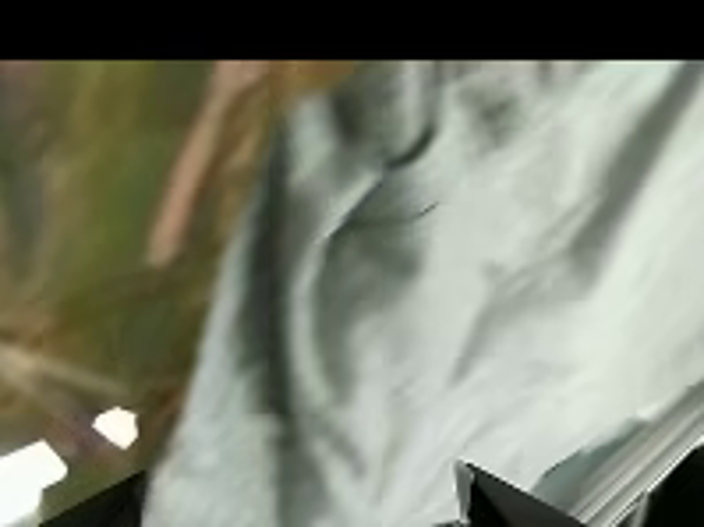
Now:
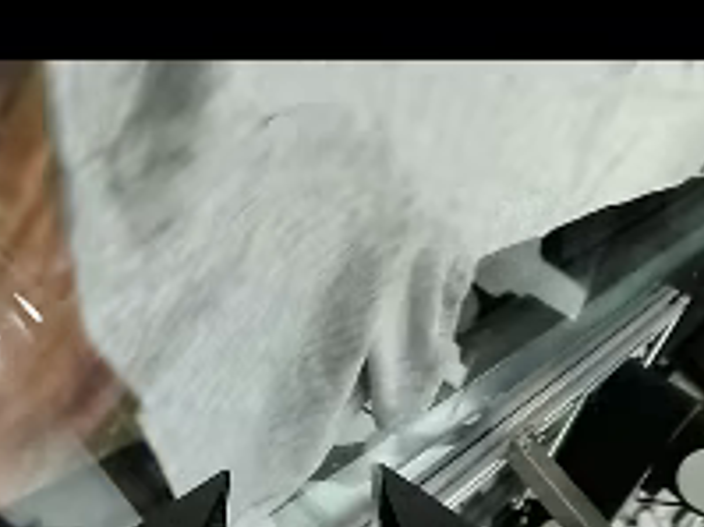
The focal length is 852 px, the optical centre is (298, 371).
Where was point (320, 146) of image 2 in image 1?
[212, 424]
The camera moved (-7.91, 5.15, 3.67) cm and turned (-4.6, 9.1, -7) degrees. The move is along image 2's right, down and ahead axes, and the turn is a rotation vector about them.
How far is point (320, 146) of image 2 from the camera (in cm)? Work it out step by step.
In image 1: (212, 424)
Lens distortion: small
Corrected for the turn = (212, 424) rotated by (4.6, -9.1, 7) degrees = (71, 336)
Disparity in x = 71 - 320 = -249 px
Pixels from centre = 71 - 298 = -227 px
Depth = (focal length × move right - pixels from centre × move ahead) / disparity = (852 × (-7.91) - (-227) × 3.67) / (-249) = (-6739.32 - (-833.09)) / (-249) = -5906.23 / (-249) = 23.7 cm
